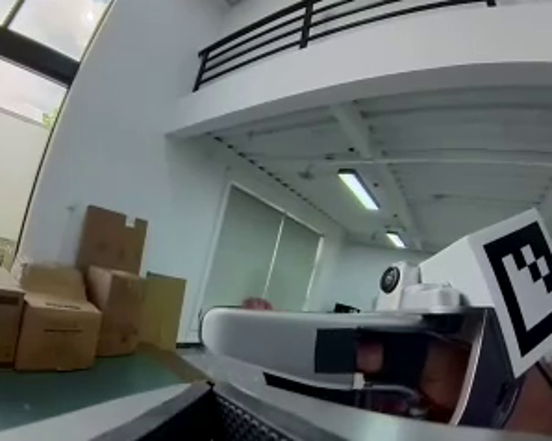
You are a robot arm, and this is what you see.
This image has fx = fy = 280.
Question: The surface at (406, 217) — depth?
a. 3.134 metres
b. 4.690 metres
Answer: b

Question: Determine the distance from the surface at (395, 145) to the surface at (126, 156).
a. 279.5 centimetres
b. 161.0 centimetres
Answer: a

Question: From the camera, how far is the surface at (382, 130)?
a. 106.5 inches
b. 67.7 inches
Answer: a

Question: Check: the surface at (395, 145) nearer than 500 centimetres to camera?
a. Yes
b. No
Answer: a

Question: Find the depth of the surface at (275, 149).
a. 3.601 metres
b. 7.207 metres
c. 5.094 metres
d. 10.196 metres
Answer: a

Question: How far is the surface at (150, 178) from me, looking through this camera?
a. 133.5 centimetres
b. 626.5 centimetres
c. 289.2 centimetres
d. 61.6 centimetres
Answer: c

